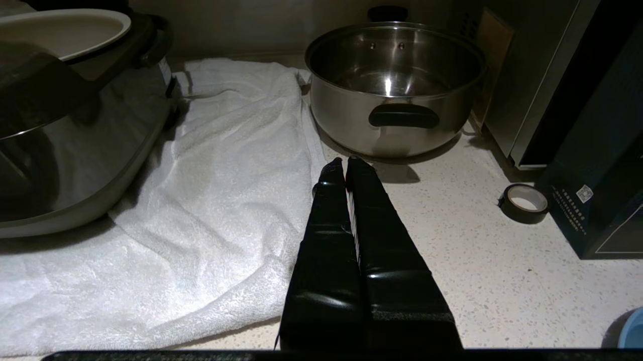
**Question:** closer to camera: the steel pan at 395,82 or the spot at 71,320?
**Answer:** spot at 71,320

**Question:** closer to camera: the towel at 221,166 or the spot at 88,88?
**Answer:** spot at 88,88

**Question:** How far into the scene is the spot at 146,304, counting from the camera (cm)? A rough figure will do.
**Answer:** 32

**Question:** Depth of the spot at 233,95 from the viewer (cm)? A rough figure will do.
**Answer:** 58

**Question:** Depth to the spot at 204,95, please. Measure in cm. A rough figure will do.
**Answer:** 58

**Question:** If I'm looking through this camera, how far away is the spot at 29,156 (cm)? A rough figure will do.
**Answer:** 28

